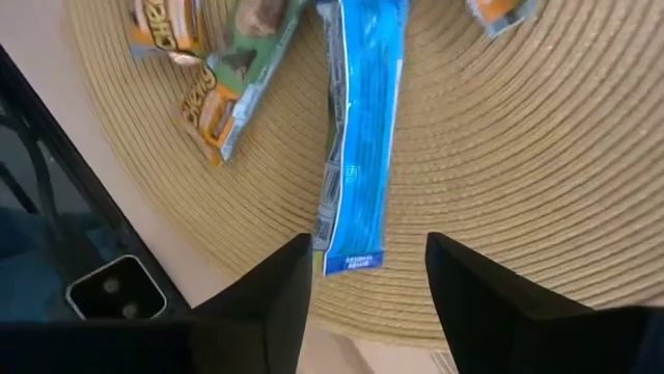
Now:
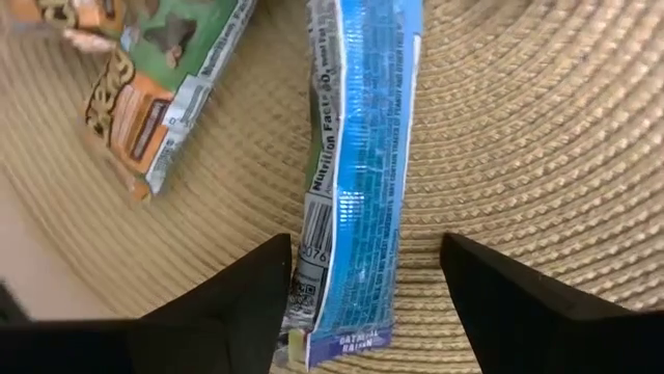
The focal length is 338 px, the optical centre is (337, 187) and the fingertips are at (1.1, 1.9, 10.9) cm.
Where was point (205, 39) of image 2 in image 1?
[261, 61]
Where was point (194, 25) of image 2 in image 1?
[255, 53]
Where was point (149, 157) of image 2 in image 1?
[223, 137]
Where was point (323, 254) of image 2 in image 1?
[335, 202]
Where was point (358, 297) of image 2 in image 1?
[357, 231]
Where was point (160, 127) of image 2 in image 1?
[230, 117]
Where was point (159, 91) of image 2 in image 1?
[231, 94]
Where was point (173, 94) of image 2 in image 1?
[240, 95]
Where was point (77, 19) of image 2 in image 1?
[177, 44]
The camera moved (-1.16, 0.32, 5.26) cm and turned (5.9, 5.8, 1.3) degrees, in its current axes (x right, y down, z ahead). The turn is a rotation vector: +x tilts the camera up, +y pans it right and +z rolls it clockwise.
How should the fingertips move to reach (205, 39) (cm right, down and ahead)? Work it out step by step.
Match in image 1: (261, 61)
Lens distortion: small
Corrected for the turn = (261, 61) rotated by (-5.9, -5.8, -1.3) degrees = (225, 98)
Parallax in y = 98 − 39 = 59 px
Pixels from centre = 98 − 187 = -89 px
Depth = (focal length × move down − pixels from centre × move ahead) / parallax = (338 × 0.32 − (-89) × 5.26) / 59 = (108.16 − (-468.14)) / 59 = 576.3 / 59 = 9.8 cm
Right of the camera = (x − centre x) × depth / focal length = (205 − 337) × 9.8 / 338 = -3.8 cm
Down from the camera = (y − centre y) × depth / focal length = (39 − 187) × 9.8 / 338 = -4.3 cm
From the fingertips = (right, down, depth) − fingertips = (-3.8, -4.3, 9.8) − (1.1, 1.9, 10.9) = (-4.9, -6.2, -1.1) cm
If I closed now, would that point be between the fingertips? no
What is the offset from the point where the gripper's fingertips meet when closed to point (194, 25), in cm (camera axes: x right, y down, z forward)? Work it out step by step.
Match in image 1: (255, 53)
Lens distortion: small
Corrected for the turn = (255, 53) rotated by (-5.9, -5.8, -1.3) degrees = (219, 91)
Parallax in y = 91 − 25 = 66 px
Pixels from centre = 91 − 187 = -96 px
Depth = (focal length × move down − pixels from centre × move ahead) / parallax = (338 × 0.32 − (-96) × 5.26) / 66 = (108.16 − (-504.96)) / 66 = 613.12 / 66 = 9.3 cm
Right of the camera = (x − centre x) × depth / focal length = (194 − 337) × 9.3 / 338 = -3.9 cm
Down from the camera = (y − centre y) × depth / focal length = (25 − 187) × 9.3 / 338 = -4.5 cm
From the fingertips = (right, down, depth) − fingertips = (-3.9, -4.5, 9.3) − (1.1, 1.9, 10.9) = (-5.0, -6.4, -1.6) cm
If I closed now, would that point be between the fingertips? no
